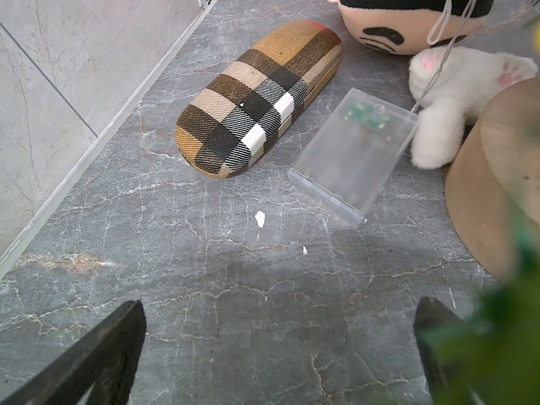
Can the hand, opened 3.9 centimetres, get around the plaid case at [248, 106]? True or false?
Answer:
False.
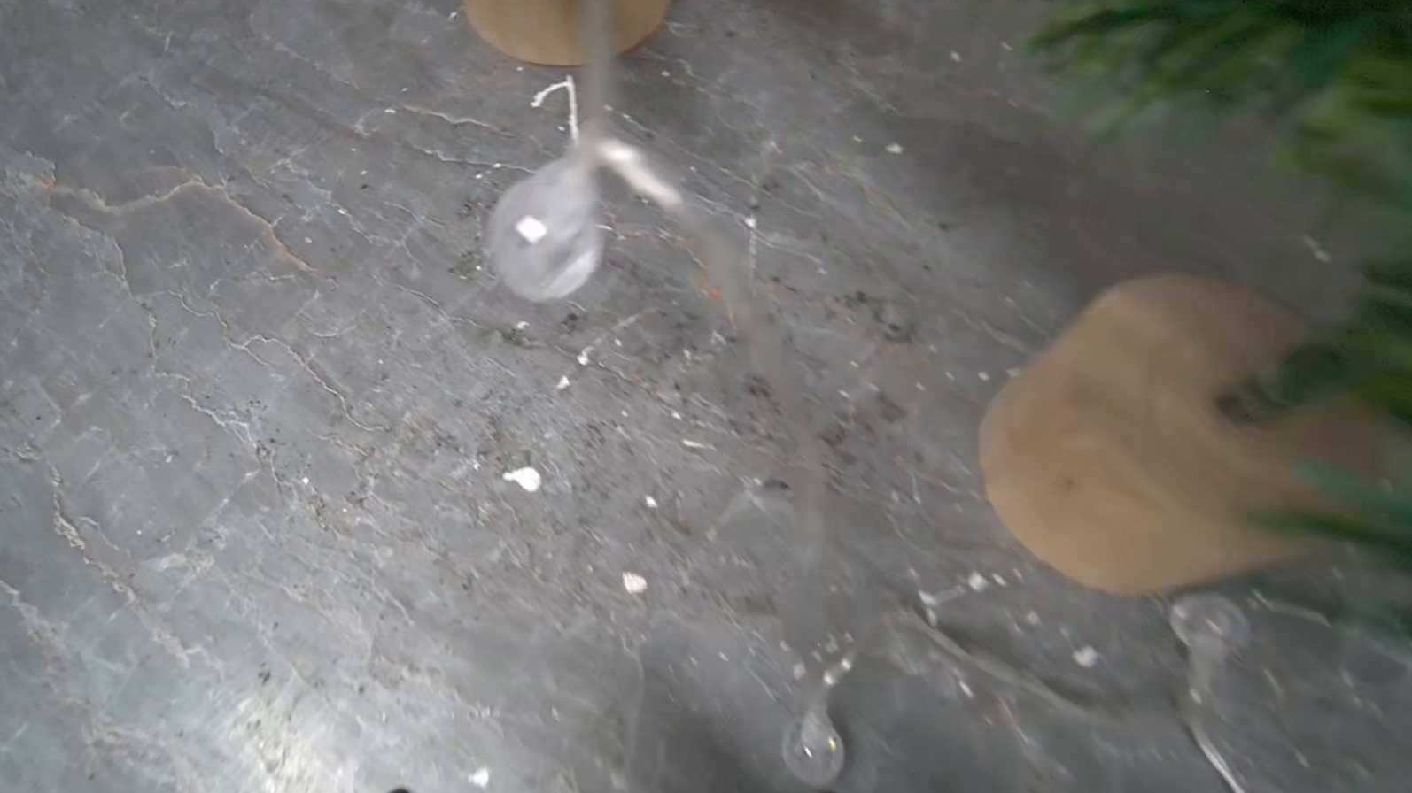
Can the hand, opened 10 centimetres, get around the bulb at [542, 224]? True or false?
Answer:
True.
